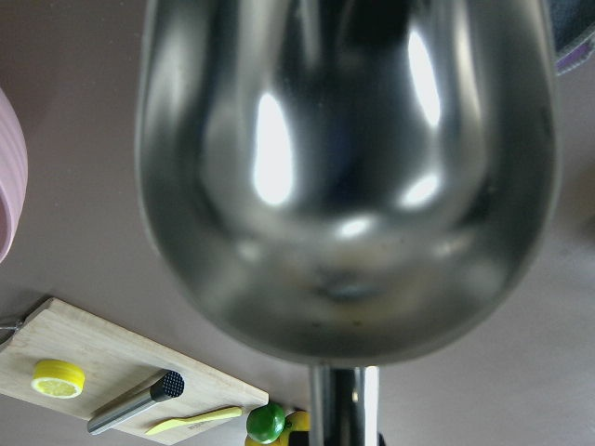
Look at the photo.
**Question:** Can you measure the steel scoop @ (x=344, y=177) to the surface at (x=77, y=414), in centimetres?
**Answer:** That's roughly 66.5 cm.

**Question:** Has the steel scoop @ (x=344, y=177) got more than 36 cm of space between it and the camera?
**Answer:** No.

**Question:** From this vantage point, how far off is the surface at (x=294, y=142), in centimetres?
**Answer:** It's 15.5 cm away.

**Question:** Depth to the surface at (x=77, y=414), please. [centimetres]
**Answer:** Depth: 63.4 cm.

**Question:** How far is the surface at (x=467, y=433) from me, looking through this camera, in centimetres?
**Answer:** Looks like 75.2 cm.

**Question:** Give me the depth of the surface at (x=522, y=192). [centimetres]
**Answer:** That's 22.9 cm.

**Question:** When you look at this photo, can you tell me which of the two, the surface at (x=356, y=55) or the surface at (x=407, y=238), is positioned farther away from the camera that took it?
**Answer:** Farther: the surface at (x=356, y=55)

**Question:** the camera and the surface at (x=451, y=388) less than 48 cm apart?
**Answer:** No.

